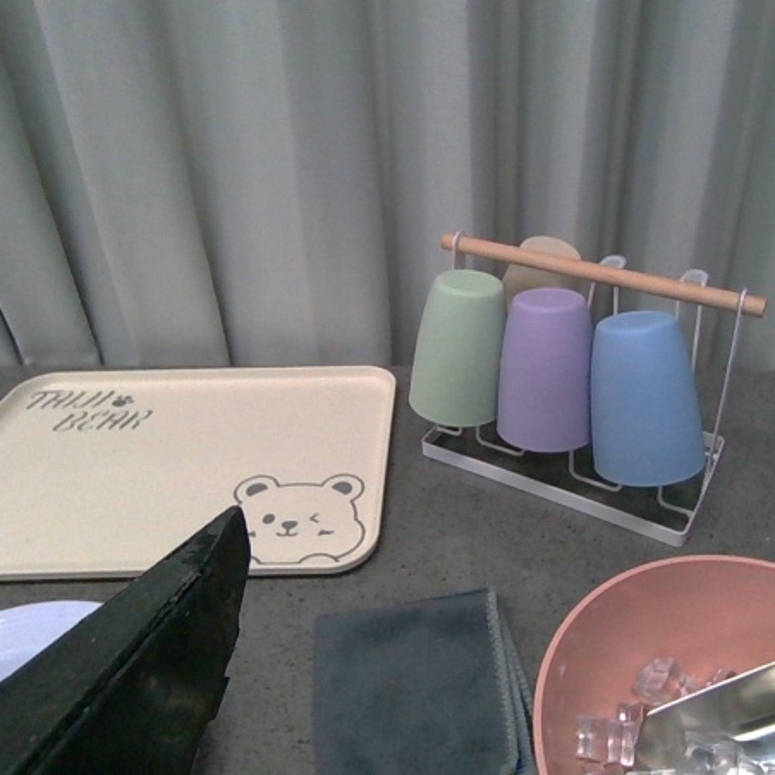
1. Along the hand's own axes, what displacement gets it to the pink bowl @ column 683, row 640 in mm? Reply in plain English.
It's 114 millimetres to the right, 244 millimetres down and 173 millimetres forward.
2. What is the current distance between the fingertips and the metal scoop @ column 767, row 717 in mm? Reply in plain English.
290 millimetres from the fingertips.
